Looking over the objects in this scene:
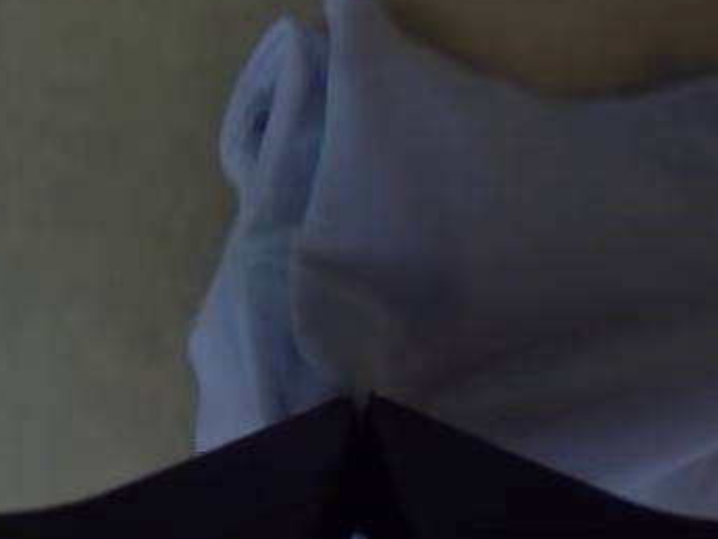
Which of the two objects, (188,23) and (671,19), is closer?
(188,23)

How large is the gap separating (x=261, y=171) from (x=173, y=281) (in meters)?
0.037

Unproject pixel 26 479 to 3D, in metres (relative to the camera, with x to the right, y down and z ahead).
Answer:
(-0.083, 0.054, 0.162)

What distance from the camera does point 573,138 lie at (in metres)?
0.205

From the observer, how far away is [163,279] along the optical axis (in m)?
0.181

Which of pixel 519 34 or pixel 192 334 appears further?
pixel 519 34

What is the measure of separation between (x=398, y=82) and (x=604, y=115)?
65 millimetres

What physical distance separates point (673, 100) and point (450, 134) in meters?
0.080

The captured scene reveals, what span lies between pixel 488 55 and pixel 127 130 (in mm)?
111

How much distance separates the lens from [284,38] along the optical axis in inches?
7.81

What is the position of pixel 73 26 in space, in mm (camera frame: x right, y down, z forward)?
(-86, -73, 196)

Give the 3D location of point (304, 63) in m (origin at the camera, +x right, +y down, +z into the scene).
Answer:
(-0.015, -0.057, 0.194)

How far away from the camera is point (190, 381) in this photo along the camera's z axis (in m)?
0.175

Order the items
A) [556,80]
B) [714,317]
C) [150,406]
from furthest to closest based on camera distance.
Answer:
[556,80] > [714,317] > [150,406]

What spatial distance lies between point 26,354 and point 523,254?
5.31 inches

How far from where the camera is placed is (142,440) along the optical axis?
0.170 meters

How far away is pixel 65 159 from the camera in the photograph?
0.185 meters

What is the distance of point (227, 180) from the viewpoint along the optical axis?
0.190 metres

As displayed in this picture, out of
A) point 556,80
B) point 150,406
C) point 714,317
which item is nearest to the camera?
point 150,406

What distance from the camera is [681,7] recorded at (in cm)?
24.2

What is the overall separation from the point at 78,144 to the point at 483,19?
0.429 feet

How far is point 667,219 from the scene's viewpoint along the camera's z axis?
0.203m

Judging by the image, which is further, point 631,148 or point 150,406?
point 631,148
